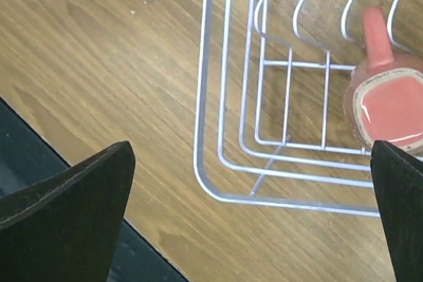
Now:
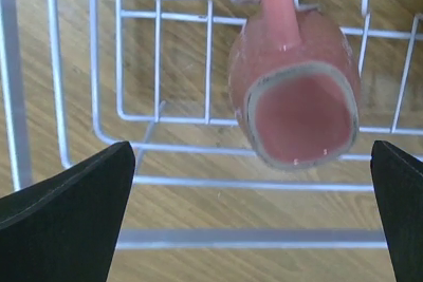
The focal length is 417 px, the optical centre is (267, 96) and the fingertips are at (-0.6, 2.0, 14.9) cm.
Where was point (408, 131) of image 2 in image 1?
out of view
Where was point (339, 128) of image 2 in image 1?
out of view
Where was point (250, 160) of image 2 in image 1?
[355, 189]
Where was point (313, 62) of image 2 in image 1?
[402, 69]
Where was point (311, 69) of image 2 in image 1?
[401, 72]
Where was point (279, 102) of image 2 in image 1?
[378, 98]
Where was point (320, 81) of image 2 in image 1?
[409, 82]
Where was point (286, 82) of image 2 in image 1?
[383, 83]
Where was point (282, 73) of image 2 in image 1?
[380, 76]
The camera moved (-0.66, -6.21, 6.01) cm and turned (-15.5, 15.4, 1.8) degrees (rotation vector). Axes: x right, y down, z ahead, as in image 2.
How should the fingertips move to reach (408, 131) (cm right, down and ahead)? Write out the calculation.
Same point in image 1: out of view, so can't triangulate
Depth ≈ 29.1 cm
Right of the camera = (x − centre x) × depth ÷ focal length = (408 − 267) × 29.1 ÷ 417 = 9.8 cm
Down from the camera = (y − centre y) × depth ÷ focal length = (131 − 96) × 29.1 ÷ 417 = 2.4 cm
Offset = (right, down, depth) − fingertips = (9.8, 2.4, 29.1) − (-0.6, 2.0, 14.9) = (10.4, 0.4, 14.2) cm
Would the fingertips close on that exact spot? no
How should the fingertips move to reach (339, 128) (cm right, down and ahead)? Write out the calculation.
Same point in image 1: out of view, so can't triangulate
Depth ≈ 16.2 cm
Right of the camera = (x − centre x) × depth ÷ focal length = (339 − 267) × 16.2 ÷ 417 = 2.8 cm
Down from the camera = (y − centre y) × depth ÷ focal length = (128 − 96) × 16.2 ÷ 417 = 1.2 cm
Offset = (right, down, depth) − fingertips = (2.8, 1.2, 16.2) − (-0.6, 2.0, 14.9) = (3.4, -0.8, 1.3) cm
Would the fingertips close on that exact spot? maybe
